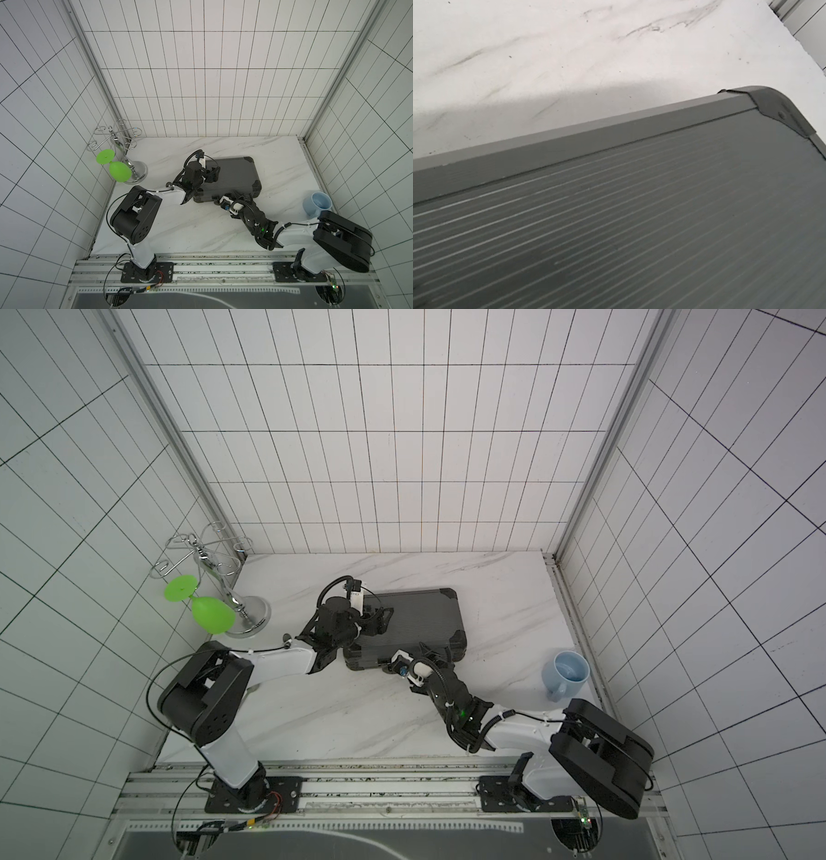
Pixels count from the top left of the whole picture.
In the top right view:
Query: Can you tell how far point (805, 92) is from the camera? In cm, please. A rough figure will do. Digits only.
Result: 53
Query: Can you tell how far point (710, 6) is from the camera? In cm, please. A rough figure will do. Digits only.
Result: 53
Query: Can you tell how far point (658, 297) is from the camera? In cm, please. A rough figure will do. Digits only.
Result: 13
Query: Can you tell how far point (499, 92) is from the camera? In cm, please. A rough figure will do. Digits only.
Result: 27
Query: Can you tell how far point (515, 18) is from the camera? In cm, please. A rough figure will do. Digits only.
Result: 32
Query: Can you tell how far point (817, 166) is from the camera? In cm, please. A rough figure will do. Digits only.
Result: 23
